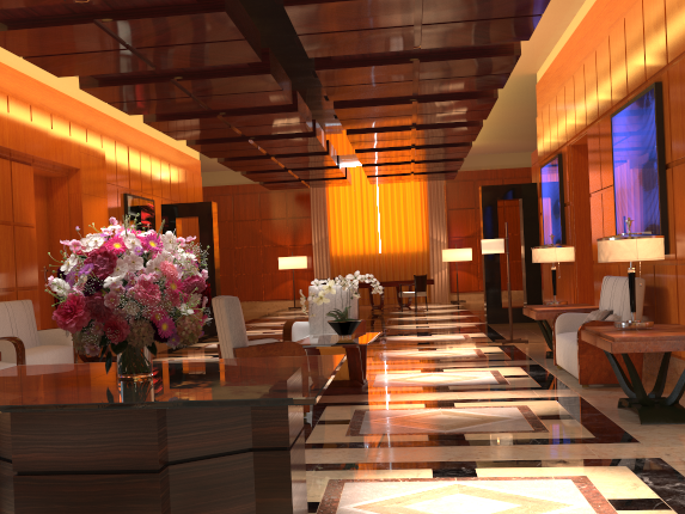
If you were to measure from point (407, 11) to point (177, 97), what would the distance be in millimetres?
4363

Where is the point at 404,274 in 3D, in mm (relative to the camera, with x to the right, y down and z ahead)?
(1776, 507, 31039)

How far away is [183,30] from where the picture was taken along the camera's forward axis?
9.20 meters

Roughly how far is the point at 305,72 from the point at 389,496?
1179 centimetres

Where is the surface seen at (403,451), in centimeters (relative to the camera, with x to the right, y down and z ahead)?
(37, 120, 657)

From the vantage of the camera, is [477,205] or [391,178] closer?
[391,178]

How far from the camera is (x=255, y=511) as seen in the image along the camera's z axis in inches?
153

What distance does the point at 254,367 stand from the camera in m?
4.44

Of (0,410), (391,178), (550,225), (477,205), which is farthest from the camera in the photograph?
(477,205)

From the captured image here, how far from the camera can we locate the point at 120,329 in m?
3.97

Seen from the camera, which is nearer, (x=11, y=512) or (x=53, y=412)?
(x=53, y=412)

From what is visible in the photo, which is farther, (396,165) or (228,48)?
(396,165)

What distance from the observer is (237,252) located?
31391mm

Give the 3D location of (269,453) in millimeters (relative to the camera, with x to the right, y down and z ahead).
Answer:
(-269, 726, 3891)

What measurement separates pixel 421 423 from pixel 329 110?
1342 cm

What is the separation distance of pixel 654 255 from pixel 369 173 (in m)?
17.3

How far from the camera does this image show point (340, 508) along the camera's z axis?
16.6 feet

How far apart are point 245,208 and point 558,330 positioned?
830 inches

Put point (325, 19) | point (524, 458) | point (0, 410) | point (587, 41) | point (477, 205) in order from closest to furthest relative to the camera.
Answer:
point (0, 410), point (524, 458), point (325, 19), point (587, 41), point (477, 205)

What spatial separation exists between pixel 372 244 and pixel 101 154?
15.8 meters

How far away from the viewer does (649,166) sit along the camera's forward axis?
31.4 ft

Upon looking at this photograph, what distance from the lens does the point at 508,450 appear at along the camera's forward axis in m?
6.51

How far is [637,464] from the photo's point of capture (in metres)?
5.95
